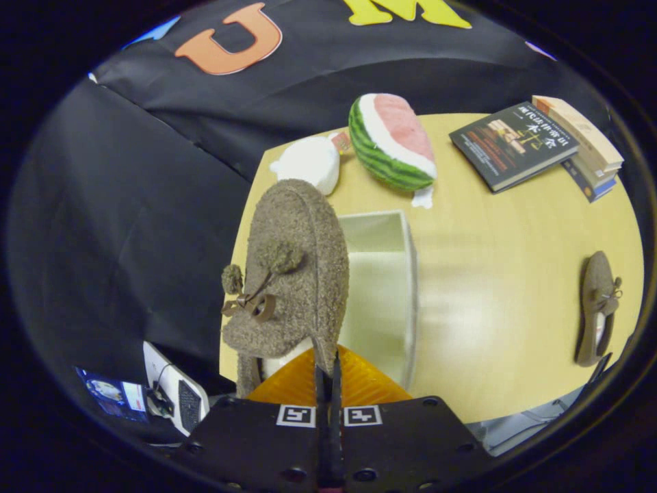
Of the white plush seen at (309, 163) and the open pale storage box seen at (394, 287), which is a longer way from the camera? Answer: the white plush
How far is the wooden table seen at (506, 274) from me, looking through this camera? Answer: 27.2 centimeters
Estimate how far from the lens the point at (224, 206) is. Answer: 90.1 centimeters
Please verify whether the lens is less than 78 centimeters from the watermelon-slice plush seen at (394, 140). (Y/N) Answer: Y
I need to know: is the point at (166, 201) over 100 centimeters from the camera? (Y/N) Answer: N
